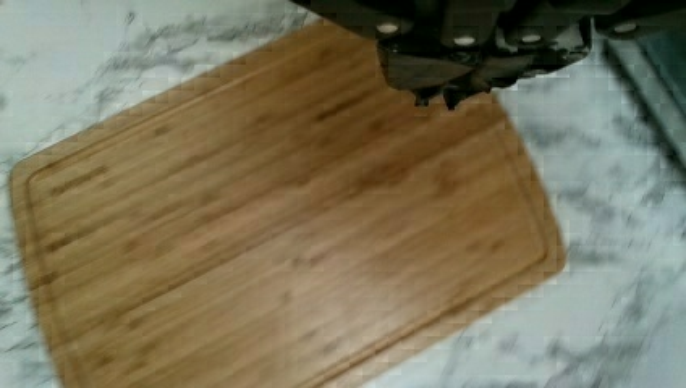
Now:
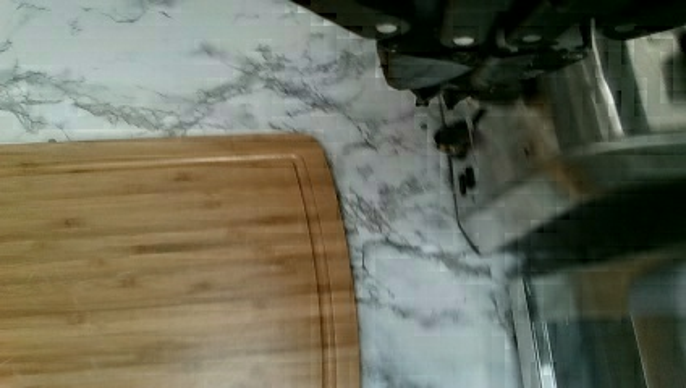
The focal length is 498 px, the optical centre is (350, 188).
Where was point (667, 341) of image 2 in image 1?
out of view
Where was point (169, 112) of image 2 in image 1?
[280, 19]
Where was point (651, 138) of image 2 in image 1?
out of view
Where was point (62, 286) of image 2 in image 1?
[279, 165]
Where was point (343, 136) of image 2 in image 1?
out of view
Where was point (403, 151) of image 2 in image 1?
out of view
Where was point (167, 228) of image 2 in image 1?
[331, 96]
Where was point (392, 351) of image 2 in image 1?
[531, 120]
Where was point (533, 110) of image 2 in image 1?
out of view
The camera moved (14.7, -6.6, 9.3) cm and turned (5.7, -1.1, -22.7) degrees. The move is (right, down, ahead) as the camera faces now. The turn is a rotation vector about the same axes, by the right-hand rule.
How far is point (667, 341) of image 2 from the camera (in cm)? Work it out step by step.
In image 1: out of view, so can't triangulate
Depth ≈ 16.5 cm
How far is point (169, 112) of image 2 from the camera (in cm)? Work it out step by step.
In image 1: (280, 19)
Lens distortion: small
With the camera's turn undone = (280, 19) rotated by (-5.7, 1.1, 22.7) degrees = (350, 60)
Disparity in x = 350 - 169 = 181 px
Pixels from centre = 350 - 350 = 0 px
Depth = (focal length × move right - pixels from centre × move ahead) / disparity = (498 × 14.7 - 0 × 9.3) / 181 = (7320.6 - 0) / 181 = 7320.6 / 181 = 40.4 cm
